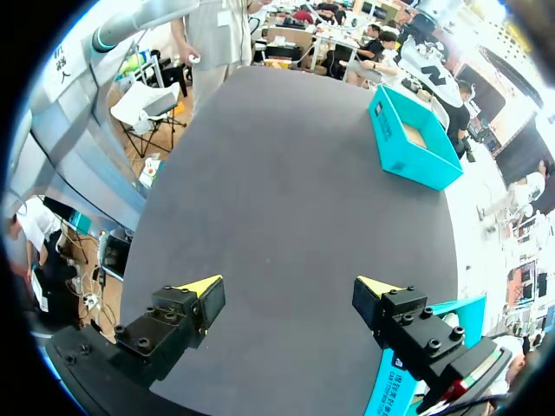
**Question:** Are the camera and pixel [344, 91] separated by more than 10 in? Format: JSON
**Answer:** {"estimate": true}

**Question:** What is the range offset of pixel [428, 294] behind pixel [305, 348] in inches? No need to be exact. Format: JSON
**Answer:** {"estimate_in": 3}

**Question:** How far is pixel [428, 294] to pixel [305, 348] in inches? No need to be exact. Format: JSON
**Answer:** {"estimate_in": 15}

